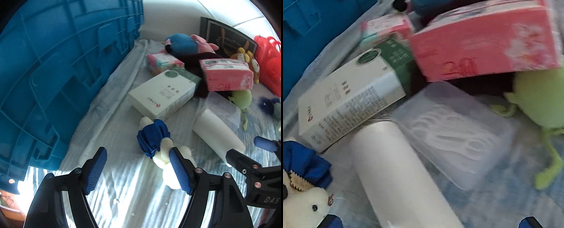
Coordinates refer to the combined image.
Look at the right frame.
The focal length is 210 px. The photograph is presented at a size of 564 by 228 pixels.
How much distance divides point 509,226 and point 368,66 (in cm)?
19.8

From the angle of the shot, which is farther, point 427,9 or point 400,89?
point 427,9

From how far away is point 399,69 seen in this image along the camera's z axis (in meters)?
0.198

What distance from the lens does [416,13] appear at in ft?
0.946

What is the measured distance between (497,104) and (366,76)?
12.8 cm

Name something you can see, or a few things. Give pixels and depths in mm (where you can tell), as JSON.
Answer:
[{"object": "green plush", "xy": [550, 96], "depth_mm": 145}, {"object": "white roll", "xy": [403, 192], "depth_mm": 121}, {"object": "pink tissue pack", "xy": [486, 39], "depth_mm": 139}, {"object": "clear plastic case", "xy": [456, 137]}]

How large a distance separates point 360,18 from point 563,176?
1.428ft

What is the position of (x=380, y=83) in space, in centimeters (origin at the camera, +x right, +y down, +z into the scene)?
(-4.0, -3.0, 19.7)

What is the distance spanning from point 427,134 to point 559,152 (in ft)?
0.383

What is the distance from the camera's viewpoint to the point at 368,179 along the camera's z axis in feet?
0.460

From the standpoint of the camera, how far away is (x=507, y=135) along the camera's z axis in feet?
0.474

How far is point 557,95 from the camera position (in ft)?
0.465

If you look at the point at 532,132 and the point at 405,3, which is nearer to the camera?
the point at 532,132

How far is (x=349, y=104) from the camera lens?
19.3 cm

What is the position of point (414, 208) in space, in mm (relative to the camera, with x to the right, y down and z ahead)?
(-6, 54, 114)

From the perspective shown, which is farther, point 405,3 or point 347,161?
point 405,3

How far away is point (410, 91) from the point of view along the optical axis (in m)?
0.220

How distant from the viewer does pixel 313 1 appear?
0.811 ft
